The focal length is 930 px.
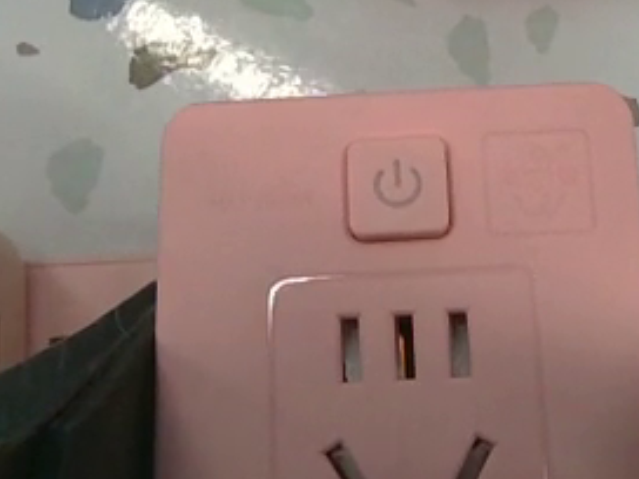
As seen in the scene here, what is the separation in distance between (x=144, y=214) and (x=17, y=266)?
0.131 ft

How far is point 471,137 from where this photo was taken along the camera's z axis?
0.111 metres

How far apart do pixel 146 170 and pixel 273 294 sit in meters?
0.101

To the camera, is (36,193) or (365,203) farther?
(36,193)

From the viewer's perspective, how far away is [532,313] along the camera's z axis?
106 millimetres

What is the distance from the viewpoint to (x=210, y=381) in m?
0.111

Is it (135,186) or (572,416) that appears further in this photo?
(135,186)

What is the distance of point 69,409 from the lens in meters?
0.093

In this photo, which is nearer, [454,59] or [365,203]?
[365,203]

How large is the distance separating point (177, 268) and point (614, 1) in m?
0.126

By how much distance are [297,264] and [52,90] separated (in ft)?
0.386

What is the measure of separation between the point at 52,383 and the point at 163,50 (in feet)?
0.396

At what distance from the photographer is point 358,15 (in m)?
0.200

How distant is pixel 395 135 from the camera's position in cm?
11.2

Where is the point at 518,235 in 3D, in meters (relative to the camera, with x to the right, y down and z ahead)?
(0.023, 0.000, 0.107)

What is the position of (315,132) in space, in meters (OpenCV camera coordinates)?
(0.000, -0.013, 0.114)

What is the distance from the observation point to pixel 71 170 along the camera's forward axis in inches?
8.13

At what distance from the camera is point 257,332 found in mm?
111

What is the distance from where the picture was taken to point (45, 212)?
0.678 feet

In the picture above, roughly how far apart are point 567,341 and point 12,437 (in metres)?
0.059

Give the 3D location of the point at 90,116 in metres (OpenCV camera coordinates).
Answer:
(-0.050, -0.027, 0.207)
